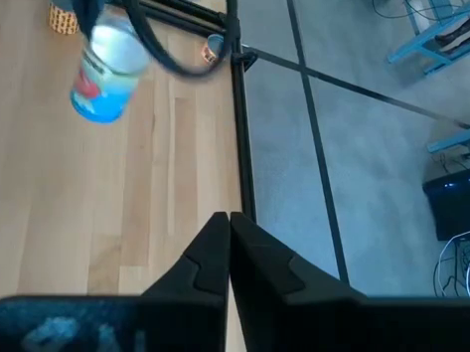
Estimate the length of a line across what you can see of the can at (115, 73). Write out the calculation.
Real size: about 6.1 cm
Edge pixels: (81, 55), (137, 84)
Apparent size = sqrt((137 - 81)^2 + (84 - 55)^2) = 63 px
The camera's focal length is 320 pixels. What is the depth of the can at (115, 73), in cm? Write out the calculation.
Depth = focal length * real size / apparent size = 320 * 6.1 / 63 = 31.0 cm
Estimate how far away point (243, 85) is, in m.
0.771
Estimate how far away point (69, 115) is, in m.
0.559
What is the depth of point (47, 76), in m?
0.567
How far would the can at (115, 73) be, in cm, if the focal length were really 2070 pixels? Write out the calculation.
Depth = focal length * real size / apparent size = 2070 * 6.1 / 63 = 200.4 cm
